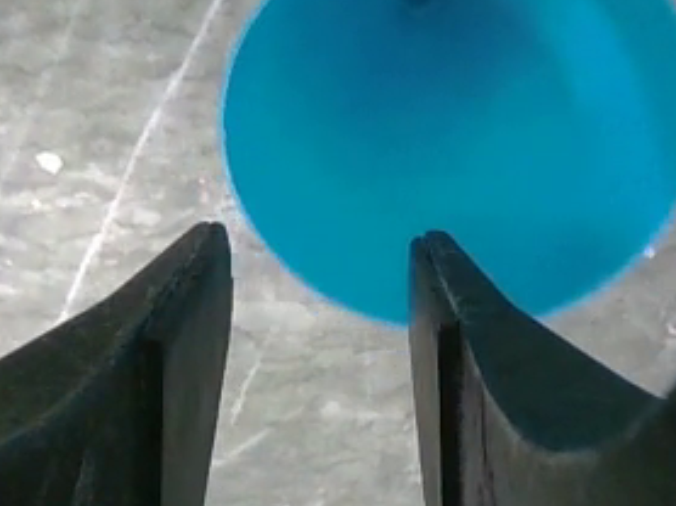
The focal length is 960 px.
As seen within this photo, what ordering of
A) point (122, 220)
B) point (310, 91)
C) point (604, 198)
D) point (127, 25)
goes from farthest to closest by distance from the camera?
point (122, 220)
point (127, 25)
point (310, 91)
point (604, 198)

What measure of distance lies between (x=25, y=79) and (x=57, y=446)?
11.32 inches

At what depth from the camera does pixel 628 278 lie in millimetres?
362

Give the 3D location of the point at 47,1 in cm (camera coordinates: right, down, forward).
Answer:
(-10.0, -8.6, 32.1)

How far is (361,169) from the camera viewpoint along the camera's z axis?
8.48 inches

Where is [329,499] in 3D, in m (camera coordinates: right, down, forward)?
(-0.003, 0.100, 0.409)

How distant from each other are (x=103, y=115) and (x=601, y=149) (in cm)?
20.3

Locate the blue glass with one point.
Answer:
(460, 137)

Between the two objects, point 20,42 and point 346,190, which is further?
point 20,42

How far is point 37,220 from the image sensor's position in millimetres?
356

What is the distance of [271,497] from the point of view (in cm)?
40.9

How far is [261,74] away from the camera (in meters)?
0.185

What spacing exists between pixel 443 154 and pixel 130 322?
13.7 cm

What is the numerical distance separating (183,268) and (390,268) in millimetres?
74

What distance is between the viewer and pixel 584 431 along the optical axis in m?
0.070

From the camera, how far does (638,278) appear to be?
36.2 centimetres

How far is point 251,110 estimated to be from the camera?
180 millimetres

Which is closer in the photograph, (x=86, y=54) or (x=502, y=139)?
(x=502, y=139)
